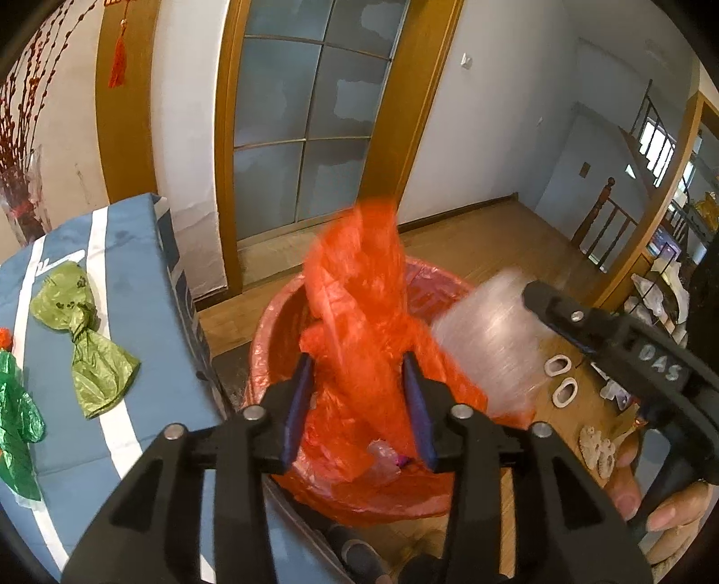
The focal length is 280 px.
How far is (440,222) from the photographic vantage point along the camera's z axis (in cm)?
203.5

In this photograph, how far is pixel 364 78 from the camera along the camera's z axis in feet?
3.54

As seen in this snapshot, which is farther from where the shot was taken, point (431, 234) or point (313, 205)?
point (431, 234)

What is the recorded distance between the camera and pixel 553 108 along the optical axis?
212.3 cm

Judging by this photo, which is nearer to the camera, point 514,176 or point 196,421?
point 196,421

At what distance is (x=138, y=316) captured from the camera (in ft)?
0.61

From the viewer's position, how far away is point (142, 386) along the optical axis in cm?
14.9

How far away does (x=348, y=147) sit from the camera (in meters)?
1.36

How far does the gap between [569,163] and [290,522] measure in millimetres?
5227

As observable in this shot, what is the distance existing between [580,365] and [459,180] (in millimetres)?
1561

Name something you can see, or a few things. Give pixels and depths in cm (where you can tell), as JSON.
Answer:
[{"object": "blurred red plastic bag", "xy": [360, 310], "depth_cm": 11.7}, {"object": "brighter green bag", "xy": [18, 427]}, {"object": "blue striped table", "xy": [117, 324]}, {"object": "knotted olive-green bag", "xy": [86, 342]}]

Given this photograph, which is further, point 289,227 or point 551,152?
point 551,152

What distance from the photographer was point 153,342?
17.6 centimetres

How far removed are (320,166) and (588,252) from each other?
3.52 metres

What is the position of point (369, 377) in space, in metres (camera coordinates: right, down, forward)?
(0.005, 0.034, 0.110)

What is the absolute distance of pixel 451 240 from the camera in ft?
6.18

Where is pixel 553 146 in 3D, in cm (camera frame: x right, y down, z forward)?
(295.1, -223.5, 293.0)

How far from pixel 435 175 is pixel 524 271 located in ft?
3.38
